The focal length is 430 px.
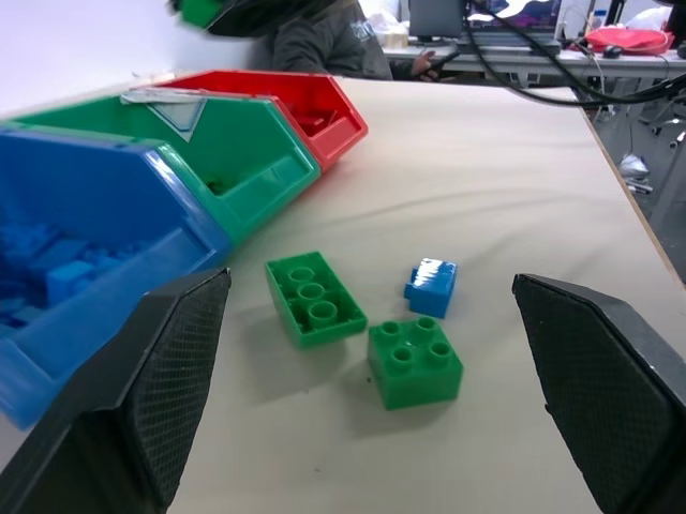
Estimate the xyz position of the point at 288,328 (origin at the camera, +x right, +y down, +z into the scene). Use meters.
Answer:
(-0.025, 0.033, 0.202)

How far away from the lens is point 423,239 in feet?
0.943

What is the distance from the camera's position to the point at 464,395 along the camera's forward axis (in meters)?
0.178

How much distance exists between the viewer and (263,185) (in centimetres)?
27.1

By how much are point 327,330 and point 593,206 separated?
0.845ft

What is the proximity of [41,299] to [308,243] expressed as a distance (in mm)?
154

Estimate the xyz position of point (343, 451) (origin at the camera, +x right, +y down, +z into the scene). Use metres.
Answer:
(0.001, 0.072, 0.157)

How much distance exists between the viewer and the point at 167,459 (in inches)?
2.64

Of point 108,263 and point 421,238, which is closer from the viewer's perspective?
point 108,263

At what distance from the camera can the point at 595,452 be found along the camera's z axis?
0.233 ft

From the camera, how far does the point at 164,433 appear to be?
0.216 feet

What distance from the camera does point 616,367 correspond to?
67 mm

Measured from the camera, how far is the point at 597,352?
71 millimetres

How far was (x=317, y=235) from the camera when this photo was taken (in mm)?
295

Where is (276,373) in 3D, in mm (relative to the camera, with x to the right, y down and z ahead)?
(-30, 52, 192)

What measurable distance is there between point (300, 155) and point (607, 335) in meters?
0.270

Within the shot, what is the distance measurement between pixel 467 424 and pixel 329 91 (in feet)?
1.142

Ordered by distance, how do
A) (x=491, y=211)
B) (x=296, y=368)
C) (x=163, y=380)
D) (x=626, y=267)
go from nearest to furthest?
1. (x=163, y=380)
2. (x=296, y=368)
3. (x=626, y=267)
4. (x=491, y=211)

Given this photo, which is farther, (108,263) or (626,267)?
(626,267)

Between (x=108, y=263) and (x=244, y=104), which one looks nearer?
(x=108, y=263)

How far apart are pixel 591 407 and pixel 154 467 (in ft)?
0.237

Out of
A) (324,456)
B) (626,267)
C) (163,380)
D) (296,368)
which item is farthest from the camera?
(626,267)

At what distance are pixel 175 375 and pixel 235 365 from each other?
5.17 inches
